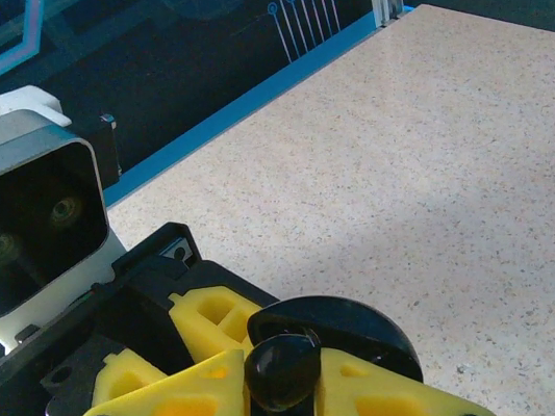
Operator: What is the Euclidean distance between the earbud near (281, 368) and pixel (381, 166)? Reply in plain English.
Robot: It's about 42.2 cm.
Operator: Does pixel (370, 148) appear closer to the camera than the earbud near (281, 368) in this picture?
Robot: No
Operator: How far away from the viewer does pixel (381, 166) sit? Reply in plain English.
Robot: It's 47.4 cm away.
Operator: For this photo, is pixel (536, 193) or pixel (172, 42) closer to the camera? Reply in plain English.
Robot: Pixel (536, 193) is closest.
